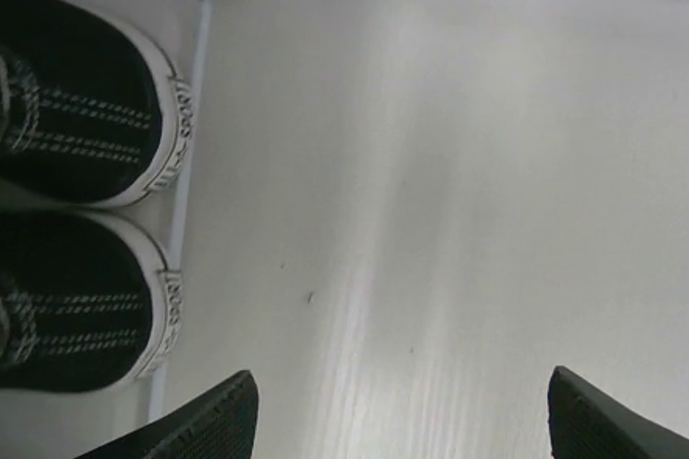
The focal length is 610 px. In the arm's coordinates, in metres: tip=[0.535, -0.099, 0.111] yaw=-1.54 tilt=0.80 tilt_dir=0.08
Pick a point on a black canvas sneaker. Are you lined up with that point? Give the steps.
Black canvas sneaker: at (30, 89)
Where the gripper would land, going straight down: (411, 335)
Error right in the picture ≈ -0.091 m
Error up in the picture ≈ 0.073 m
Picture right, in the arm's axes = (cos(yaw), sin(yaw)) = (cos(-1.54), sin(-1.54)) = (0.031, -1.000)
Picture up, in the arm's axes = (-sin(yaw), cos(yaw)) = (1.000, 0.031)
Move = error right × picture right + error up × picture up = -0.091 × (0.031, -1.000) + 0.073 × (1.000, 0.031) = (0.070, 0.093) m
New position = tip + move = (0.535, -0.099) + (0.070, 0.093) = (0.605, -0.006) m
Length of the move = √(0.070² + 0.093²) = 0.116 m
Lined up (within 0.02 m)? 0.116 ≥ 0.02, so no
